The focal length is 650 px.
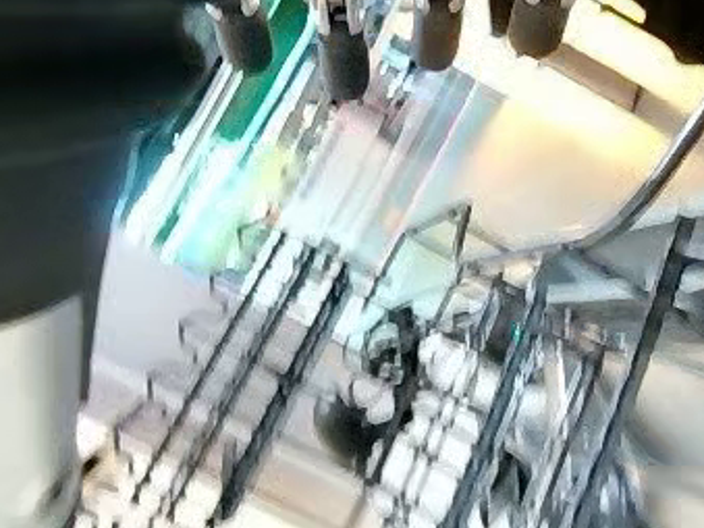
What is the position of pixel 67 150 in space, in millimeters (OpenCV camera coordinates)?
(-27, -11, 62)

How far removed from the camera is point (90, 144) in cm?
6.3

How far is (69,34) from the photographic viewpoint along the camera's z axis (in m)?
0.06

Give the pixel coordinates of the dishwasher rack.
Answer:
(588, 389)

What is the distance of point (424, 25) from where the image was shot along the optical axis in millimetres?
155

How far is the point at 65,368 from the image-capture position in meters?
0.09

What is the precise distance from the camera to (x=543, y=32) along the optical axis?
0.530 feet

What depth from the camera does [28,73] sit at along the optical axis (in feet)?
0.18

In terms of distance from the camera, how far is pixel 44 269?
0.256ft

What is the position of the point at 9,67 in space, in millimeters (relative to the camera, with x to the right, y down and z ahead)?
(-29, -16, 55)

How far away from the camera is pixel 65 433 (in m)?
0.10
